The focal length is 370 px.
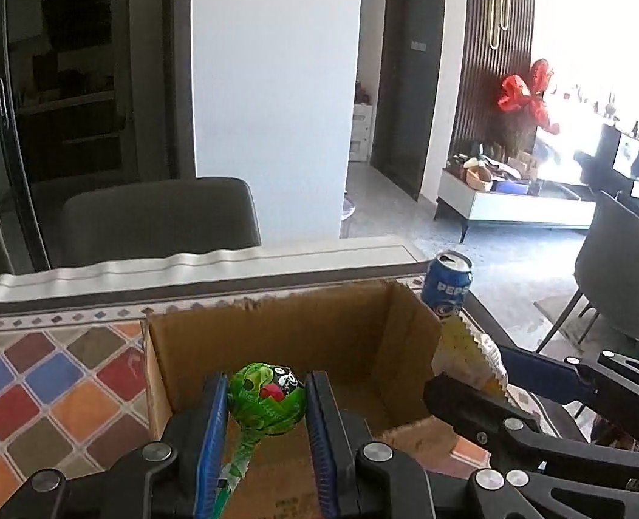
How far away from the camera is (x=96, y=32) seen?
232.3 cm

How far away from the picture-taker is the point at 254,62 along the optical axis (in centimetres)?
115.1

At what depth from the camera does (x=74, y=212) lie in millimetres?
562

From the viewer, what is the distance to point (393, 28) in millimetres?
2929

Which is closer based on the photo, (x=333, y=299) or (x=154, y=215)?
(x=333, y=299)

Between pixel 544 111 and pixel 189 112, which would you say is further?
pixel 544 111

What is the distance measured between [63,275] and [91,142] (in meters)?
2.77

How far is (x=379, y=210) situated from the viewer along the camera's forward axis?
2.71 meters

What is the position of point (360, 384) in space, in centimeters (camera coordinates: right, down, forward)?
(4.9, 14.0, 40.6)

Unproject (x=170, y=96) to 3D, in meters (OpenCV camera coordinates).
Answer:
(-0.503, -0.589, 1.160)

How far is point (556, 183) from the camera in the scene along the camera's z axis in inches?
106.72

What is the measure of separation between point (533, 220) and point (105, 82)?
3.62m

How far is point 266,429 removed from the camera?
0.11 metres

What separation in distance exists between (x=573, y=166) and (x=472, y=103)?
1.36m

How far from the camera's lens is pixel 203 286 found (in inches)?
21.99

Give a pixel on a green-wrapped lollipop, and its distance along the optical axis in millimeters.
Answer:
(268, 391), 107 millimeters

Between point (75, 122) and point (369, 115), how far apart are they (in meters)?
2.68

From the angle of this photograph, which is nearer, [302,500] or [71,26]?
[302,500]
